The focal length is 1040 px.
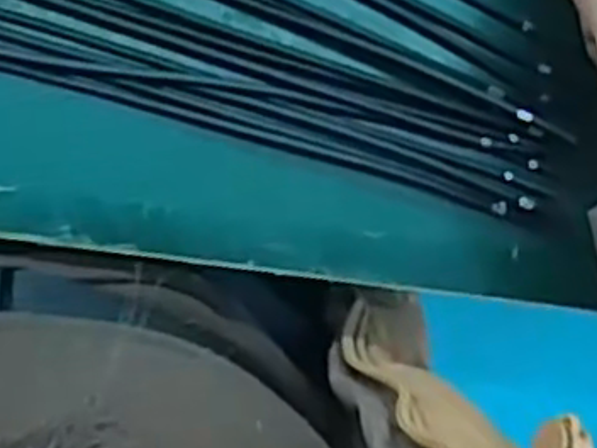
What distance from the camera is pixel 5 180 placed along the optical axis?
0.35m

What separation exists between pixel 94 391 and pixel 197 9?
14.1 centimetres

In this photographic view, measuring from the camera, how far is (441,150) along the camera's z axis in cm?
37.0

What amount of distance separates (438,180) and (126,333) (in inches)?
4.91

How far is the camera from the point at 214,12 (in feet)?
1.16

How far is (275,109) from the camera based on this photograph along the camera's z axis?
36.2 cm

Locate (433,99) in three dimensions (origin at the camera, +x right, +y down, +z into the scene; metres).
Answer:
(0.047, -0.044, 0.368)

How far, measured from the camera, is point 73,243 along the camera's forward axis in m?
0.35

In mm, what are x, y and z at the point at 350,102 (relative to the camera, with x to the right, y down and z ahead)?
(18, -43, 366)

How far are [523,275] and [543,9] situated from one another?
9.4cm

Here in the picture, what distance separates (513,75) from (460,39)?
0.02 metres

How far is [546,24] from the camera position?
0.37 m

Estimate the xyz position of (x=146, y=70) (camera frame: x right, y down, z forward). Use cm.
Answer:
(-5.2, -5.3, 35.2)

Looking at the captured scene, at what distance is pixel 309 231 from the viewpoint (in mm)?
370

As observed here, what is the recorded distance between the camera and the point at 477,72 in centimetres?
37.0

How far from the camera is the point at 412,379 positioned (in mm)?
354
